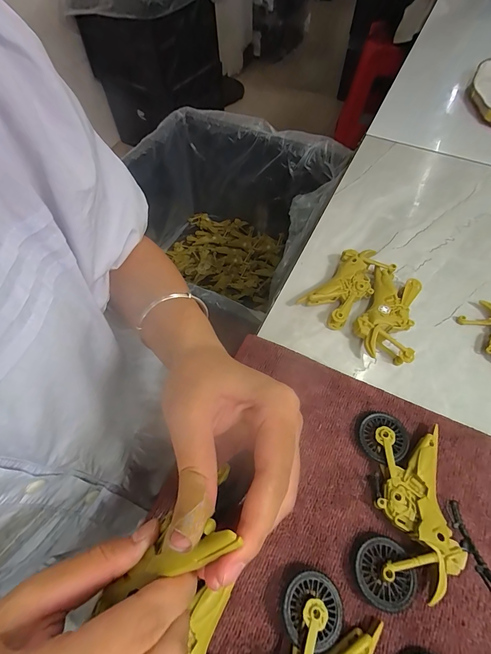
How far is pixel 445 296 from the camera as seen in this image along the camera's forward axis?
328mm

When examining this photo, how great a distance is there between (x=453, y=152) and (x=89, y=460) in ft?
1.960

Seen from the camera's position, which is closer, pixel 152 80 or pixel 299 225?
pixel 299 225

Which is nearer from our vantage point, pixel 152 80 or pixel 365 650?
pixel 365 650

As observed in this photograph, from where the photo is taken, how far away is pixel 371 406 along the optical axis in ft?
0.881

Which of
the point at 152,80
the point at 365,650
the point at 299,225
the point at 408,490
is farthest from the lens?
the point at 152,80

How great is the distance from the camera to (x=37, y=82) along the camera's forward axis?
165mm

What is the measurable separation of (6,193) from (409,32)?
5.081 feet

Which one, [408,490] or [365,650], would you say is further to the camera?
[408,490]

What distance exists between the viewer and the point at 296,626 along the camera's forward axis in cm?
19.9

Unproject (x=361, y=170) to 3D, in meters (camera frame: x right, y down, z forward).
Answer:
(0.163, -0.220, 0.436)

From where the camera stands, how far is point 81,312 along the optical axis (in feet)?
0.755

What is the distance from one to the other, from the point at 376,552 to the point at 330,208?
35.5 cm

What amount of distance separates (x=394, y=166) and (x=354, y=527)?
1.456ft

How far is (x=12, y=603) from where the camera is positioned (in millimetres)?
142

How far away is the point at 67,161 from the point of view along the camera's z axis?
18.3cm

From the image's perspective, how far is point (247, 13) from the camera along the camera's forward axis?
6.844 feet

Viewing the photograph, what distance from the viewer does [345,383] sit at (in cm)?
27.9

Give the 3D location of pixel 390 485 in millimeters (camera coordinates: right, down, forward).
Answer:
(102, 110, 229)

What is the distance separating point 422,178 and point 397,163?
0.043 meters

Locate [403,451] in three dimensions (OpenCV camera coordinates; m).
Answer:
(0.119, 0.092, 0.243)

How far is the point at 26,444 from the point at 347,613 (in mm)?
226

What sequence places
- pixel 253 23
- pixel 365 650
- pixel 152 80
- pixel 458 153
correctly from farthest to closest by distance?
1. pixel 253 23
2. pixel 152 80
3. pixel 458 153
4. pixel 365 650
